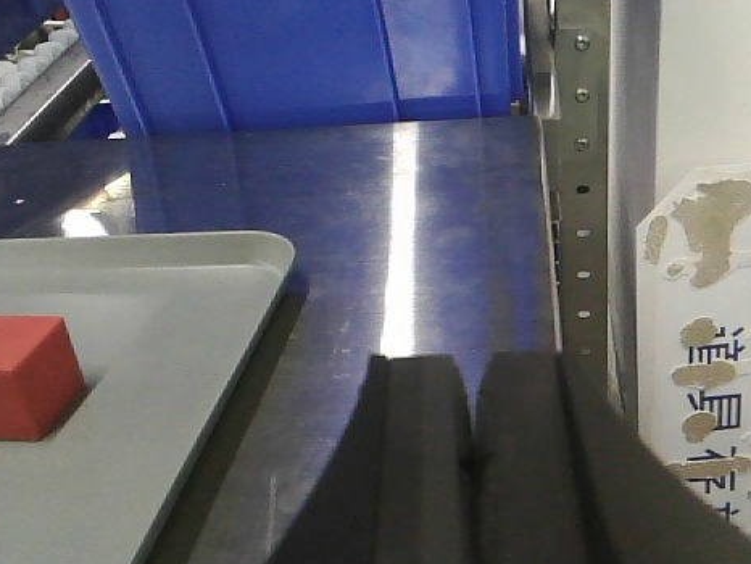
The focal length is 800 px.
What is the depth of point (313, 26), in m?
0.575
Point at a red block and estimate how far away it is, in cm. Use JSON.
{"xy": [12, 376], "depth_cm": 29.9}
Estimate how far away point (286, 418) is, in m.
0.322
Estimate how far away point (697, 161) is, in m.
0.807
